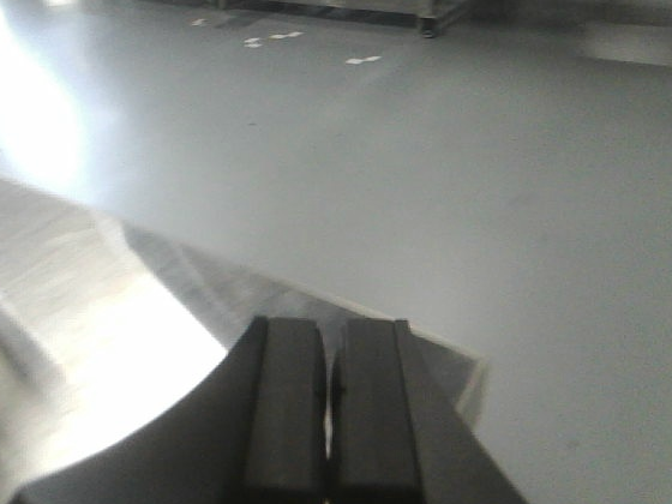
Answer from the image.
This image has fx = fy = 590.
Prompt: How far does the spot at (534, 287) lie from the point of view of this shot? Round it.
Response: 5 feet.

Prompt: How far does the spot at (217, 307) lie from the point of view of this shot? Round it.
Response: 1 foot.

Prompt: How far does the spot at (21, 148) lie from the point of view of this shot? Round it.
Response: 7 feet.

Prompt: How far does the spot at (457, 82) lie from the point of view of this shot? Round it.
Response: 8 feet.

Prompt: How far does the spot at (300, 315) lie from the point of view of this shot? Round it.
Response: 1 foot.

Prompt: How far does the spot at (340, 250) lie from the point of view of this shot? Round it.
Response: 5 feet.

Prompt: Tell me the distance from the camera to the spot at (395, 222). Round it.
Response: 5 feet.

